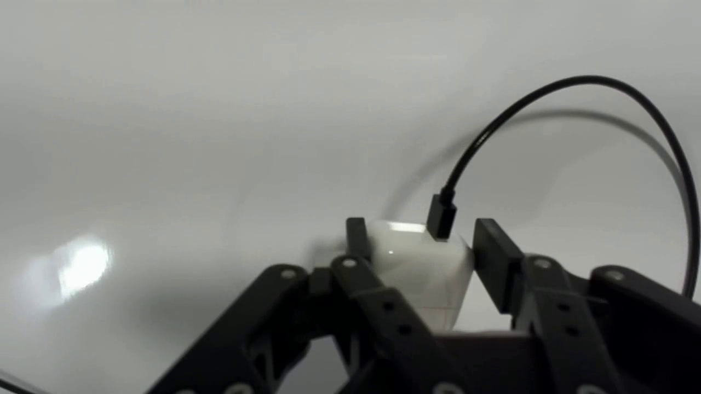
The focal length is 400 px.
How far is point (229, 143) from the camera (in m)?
0.227
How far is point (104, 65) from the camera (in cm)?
21.8
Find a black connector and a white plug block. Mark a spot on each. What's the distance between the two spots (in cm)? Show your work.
Black connector: at (441, 211), depth ≈ 16.1 cm
White plug block: at (422, 266), depth ≈ 16.0 cm
Difference across the image ≈ 2.3 cm
Depth difference = 16.1 − 16.0 = 0.1 cm
Straight-line distance = √(difference across the image² + depth difference²) = √(2.3² + 0.1²) = 2.3 cm
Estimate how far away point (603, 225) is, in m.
0.233
